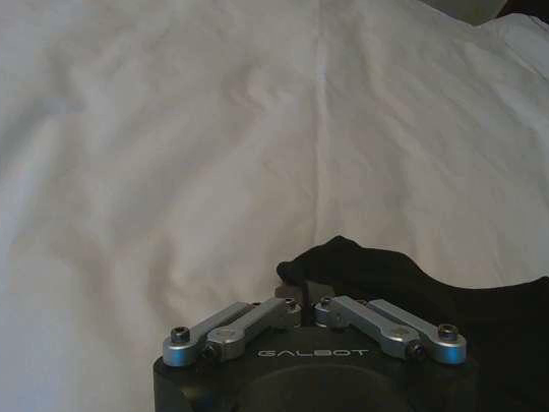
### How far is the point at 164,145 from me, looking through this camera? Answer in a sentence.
Relative to the camera, the point at 164,145 sits at a depth of 29.4 centimetres.

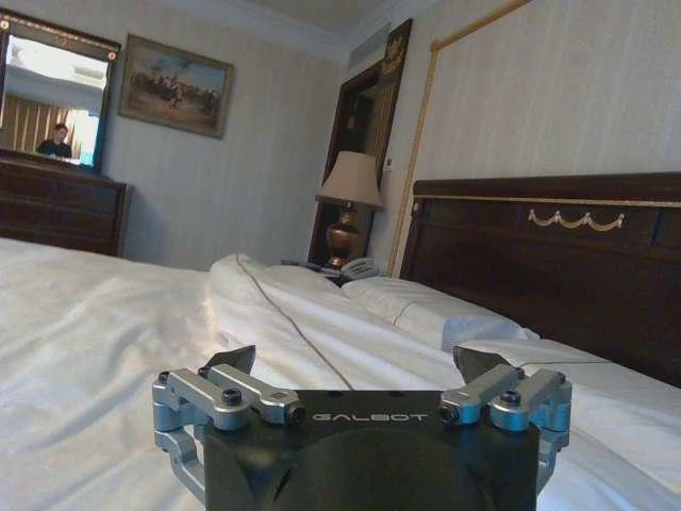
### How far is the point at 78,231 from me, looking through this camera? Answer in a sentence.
Relative to the camera, the point at 78,231 sits at a depth of 274.1 centimetres.

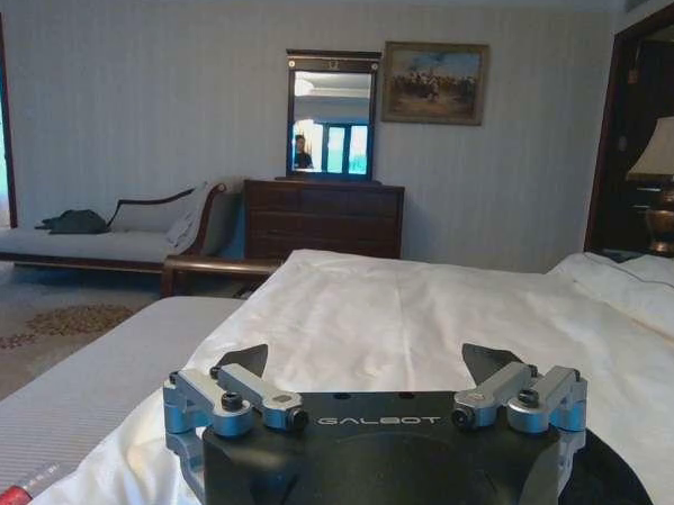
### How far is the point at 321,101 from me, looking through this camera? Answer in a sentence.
Relative to the camera, the point at 321,101 sits at a depth of 345.2 centimetres.

